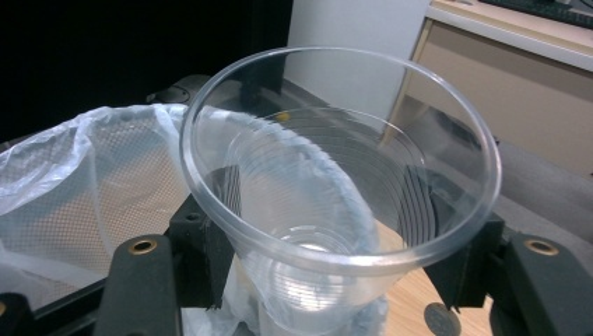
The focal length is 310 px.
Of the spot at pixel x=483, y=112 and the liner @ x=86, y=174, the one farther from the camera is the spot at pixel x=483, y=112.
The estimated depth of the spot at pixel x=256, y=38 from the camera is 153.8 centimetres.
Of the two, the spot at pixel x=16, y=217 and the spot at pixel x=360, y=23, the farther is the spot at pixel x=360, y=23.
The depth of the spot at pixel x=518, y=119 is 121.8 centimetres.
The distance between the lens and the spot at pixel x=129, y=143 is 23.8 centimetres.
